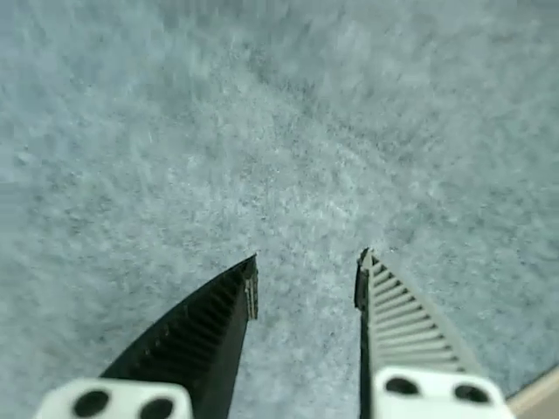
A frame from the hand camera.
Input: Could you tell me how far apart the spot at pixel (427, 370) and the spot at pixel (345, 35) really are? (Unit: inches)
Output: 4.4 in.
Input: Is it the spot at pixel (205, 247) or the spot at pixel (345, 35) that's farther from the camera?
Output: The spot at pixel (205, 247).
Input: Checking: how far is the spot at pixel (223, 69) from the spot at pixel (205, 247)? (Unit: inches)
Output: 2.8 in.
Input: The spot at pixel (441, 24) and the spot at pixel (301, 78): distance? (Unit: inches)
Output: 2.0 in.
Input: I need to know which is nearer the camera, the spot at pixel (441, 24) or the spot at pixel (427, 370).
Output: The spot at pixel (427, 370).
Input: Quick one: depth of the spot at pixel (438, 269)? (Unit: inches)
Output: 6.6 in.
